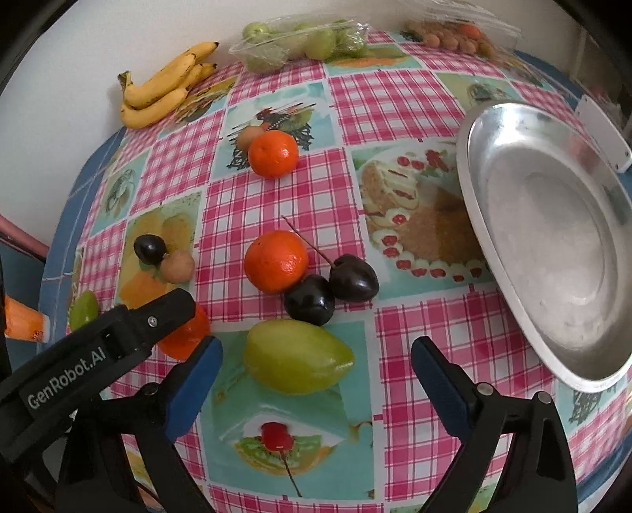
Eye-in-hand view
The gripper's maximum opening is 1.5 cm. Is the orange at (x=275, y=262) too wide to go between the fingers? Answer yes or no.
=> yes
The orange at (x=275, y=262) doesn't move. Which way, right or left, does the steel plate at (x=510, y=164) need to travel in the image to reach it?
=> left
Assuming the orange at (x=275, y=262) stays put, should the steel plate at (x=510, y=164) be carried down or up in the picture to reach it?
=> down
